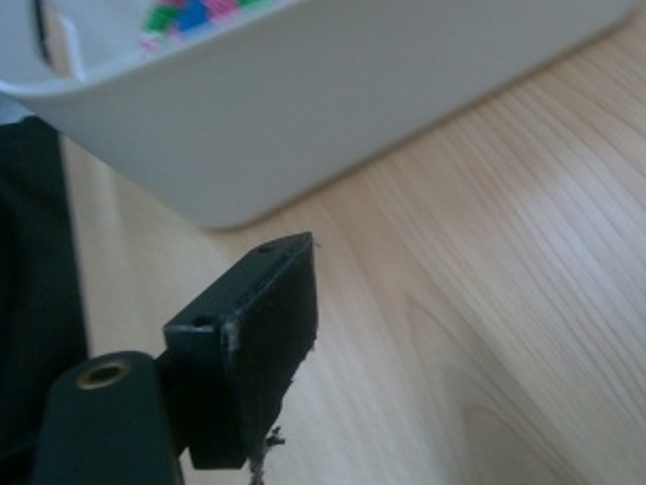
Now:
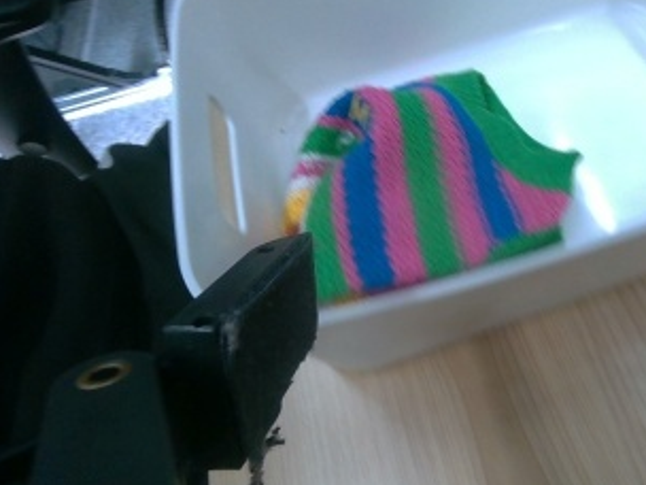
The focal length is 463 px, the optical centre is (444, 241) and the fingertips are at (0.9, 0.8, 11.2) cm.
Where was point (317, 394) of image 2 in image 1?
[179, 261]
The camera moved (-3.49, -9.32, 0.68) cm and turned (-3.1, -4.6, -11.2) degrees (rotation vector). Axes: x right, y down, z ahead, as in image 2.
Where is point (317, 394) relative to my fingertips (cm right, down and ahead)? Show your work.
Match in image 1: (179, 261)
Lens distortion: small
With the camera's turn undone = (179, 261) rotated by (3.1, 4.6, 11.2) degrees = (229, 189)
Disparity in y = 189 - 394 = -205 px
Pixels from centre = 189 - 241 = -52 px
Depth = (focal length * move down - pixels from centre * move ahead) / disparity = (463 * (-9.32) - (-52) * 0.68) / (-205) = (-4315.16 - (-35.36)) / (-205) = -4279.8 / (-205) = 20.9 cm
Right of the camera = (x - centre x) * depth / focal length = (317 - 444) * 20.9 / 463 = -5.7 cm
Down from the camera = (y - centre y) * depth / focal length = (394 - 241) * 20.9 / 463 = 6.9 cm
From the fingertips = (right, down, depth) - fingertips = (-5.7, 6.9, 20.9) - (0.9, 0.8, 11.2) = (-6.6, 6.1, 9.7) cm
Between the fingers? no
